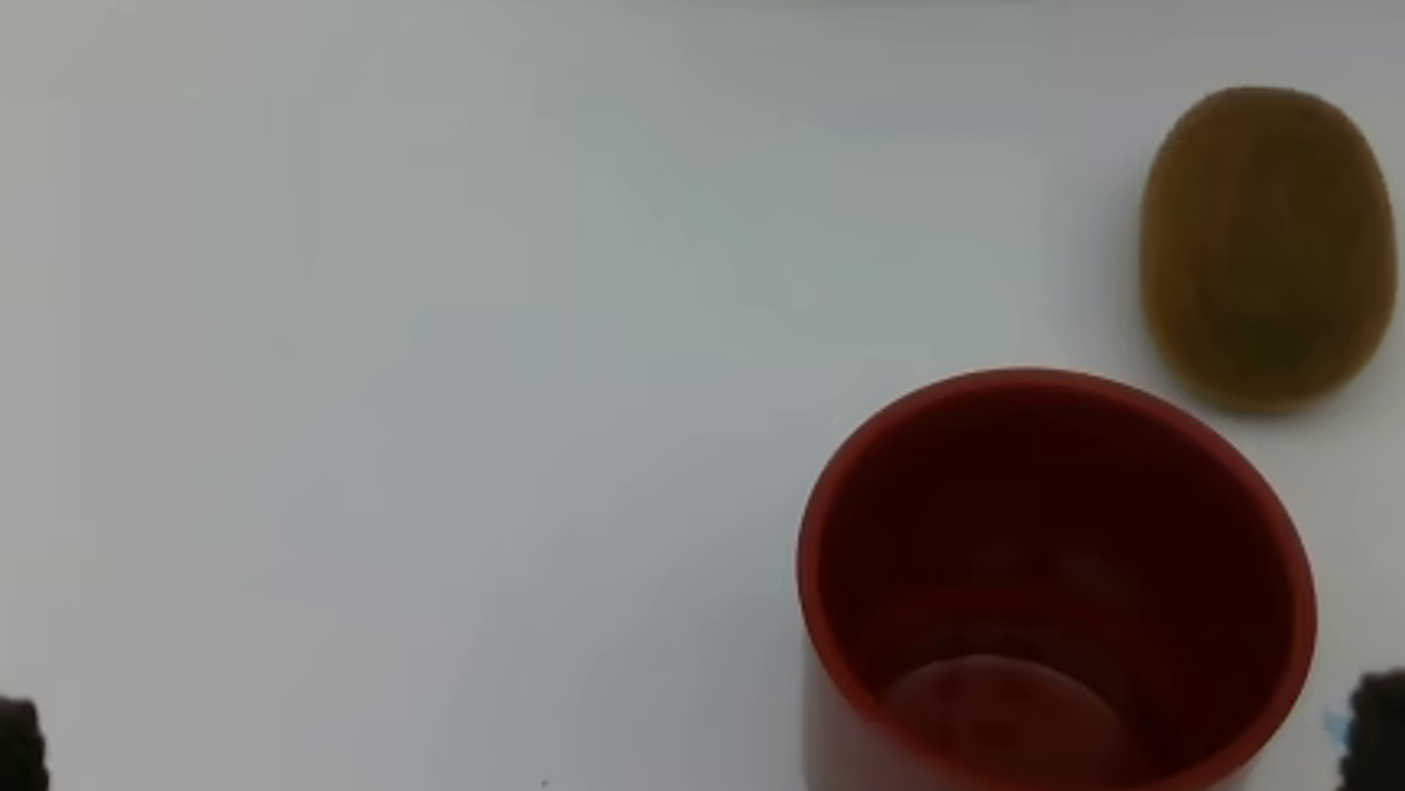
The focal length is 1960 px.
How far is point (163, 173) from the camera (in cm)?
51.4
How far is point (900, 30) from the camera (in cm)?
54.1
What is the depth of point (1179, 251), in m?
0.449
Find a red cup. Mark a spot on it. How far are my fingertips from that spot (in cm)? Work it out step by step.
Where the fingertips would meet: pixel (692, 748), depth ≈ 12.4 cm
Red cup: pixel (1059, 679), depth ≈ 39.9 cm
Forward = object depth - fingertip depth = 39.9 - 12.4 = 27.5 cm
Right of the fingertips ≈ 8.2 cm
Down from the fingertips ≈ 5.3 cm
Straight-line distance = √(forward² + right² + down²) = √(27.5² + 8.2² + 5.3²) = 29.2 cm
